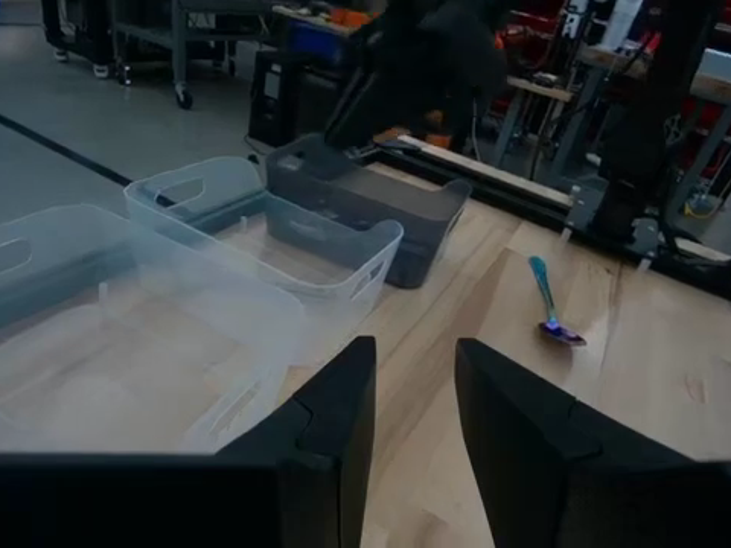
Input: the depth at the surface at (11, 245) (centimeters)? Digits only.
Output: 32.3
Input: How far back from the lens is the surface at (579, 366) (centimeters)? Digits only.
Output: 43.9
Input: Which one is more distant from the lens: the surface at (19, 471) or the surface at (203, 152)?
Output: surface at (203, 152)
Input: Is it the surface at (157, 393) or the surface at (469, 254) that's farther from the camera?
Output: surface at (469, 254)
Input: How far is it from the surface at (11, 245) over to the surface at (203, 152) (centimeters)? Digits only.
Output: 271.9
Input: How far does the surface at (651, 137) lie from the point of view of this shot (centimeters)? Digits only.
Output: 57.9
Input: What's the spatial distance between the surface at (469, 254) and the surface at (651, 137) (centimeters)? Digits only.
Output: 26.0
